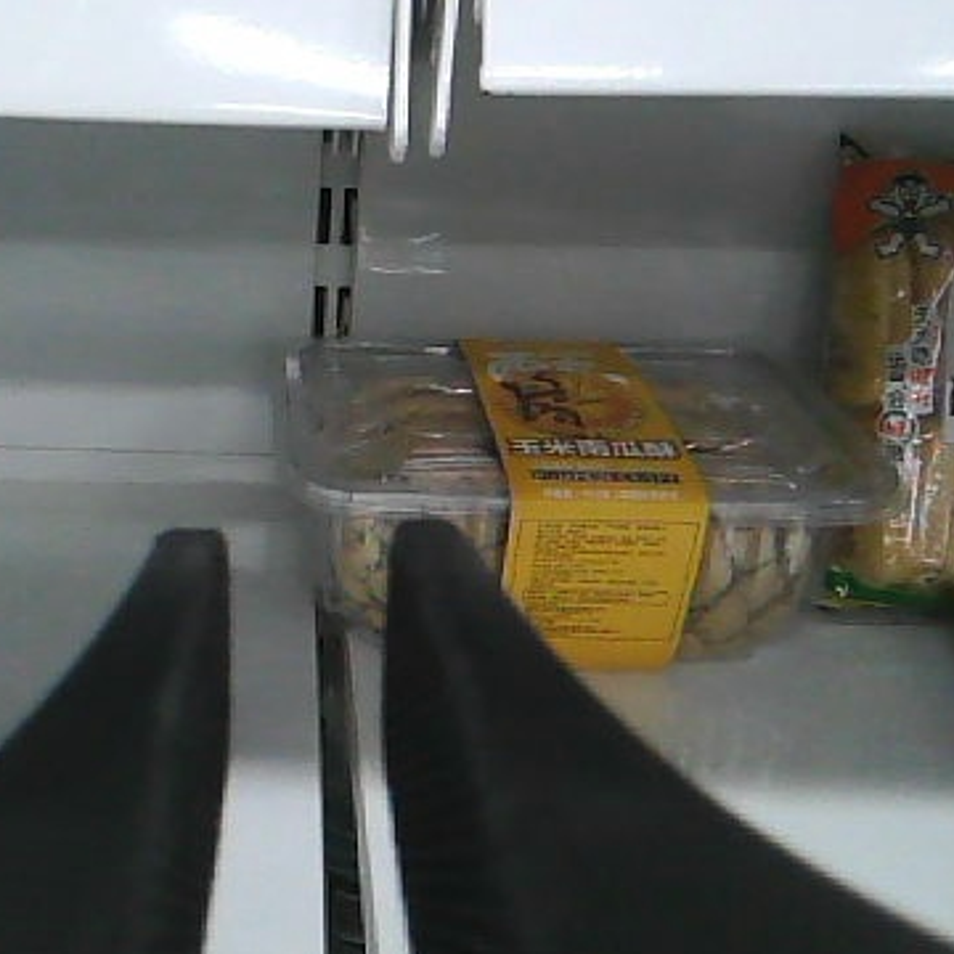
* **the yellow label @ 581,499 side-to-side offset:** right by 107 millimetres
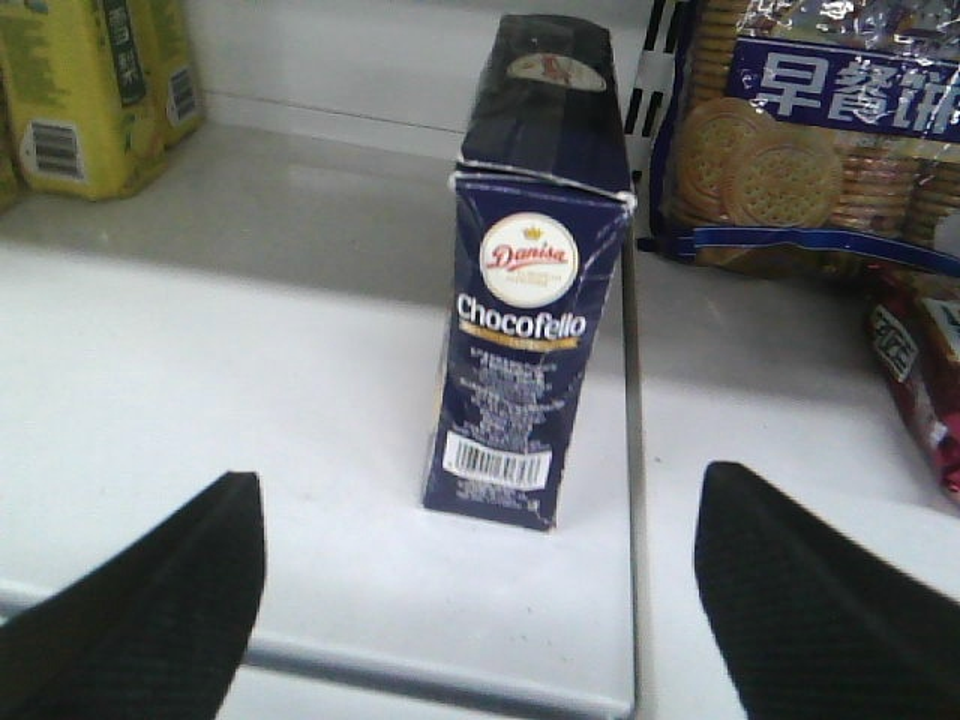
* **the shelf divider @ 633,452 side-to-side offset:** right by 60 millimetres
